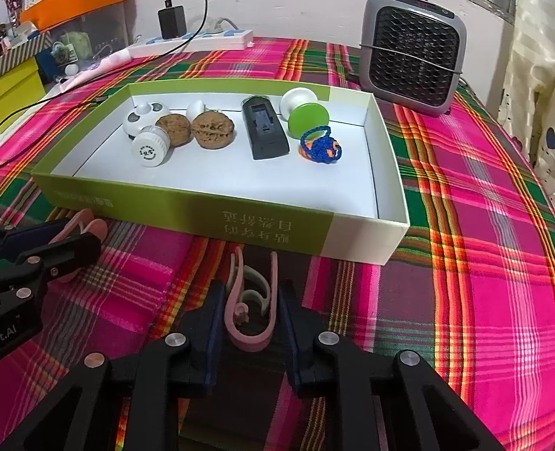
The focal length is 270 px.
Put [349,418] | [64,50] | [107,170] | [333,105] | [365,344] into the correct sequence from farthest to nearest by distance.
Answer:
[64,50]
[333,105]
[107,170]
[365,344]
[349,418]

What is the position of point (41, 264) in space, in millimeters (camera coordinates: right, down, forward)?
(-107, 19, 87)

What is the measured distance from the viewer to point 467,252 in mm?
149

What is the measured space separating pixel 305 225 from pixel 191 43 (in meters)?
0.445

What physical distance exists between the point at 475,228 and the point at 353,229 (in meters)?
0.121

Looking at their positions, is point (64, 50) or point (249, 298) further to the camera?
point (64, 50)

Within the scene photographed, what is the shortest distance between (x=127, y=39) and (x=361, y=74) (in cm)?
60.0

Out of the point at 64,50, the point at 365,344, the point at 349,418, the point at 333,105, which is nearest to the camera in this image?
the point at 349,418

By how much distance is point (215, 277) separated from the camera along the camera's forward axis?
134 mm

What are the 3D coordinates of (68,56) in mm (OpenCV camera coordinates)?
(-465, -392, 379)

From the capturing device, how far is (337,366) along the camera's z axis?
0.221ft

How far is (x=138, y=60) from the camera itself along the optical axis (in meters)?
0.392

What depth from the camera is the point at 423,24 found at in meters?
0.185

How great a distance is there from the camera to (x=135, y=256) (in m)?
0.138

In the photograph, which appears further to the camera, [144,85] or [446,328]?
[144,85]

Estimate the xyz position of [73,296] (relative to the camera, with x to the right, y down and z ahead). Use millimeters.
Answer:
(-115, 42, 118)

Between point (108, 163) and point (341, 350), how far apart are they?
216 mm

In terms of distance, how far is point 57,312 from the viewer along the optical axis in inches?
4.33

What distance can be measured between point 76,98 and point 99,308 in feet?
1.189

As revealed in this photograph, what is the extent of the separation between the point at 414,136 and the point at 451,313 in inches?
6.79

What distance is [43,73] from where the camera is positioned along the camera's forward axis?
372mm

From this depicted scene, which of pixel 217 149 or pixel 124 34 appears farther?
pixel 124 34

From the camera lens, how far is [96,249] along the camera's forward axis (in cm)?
12.7
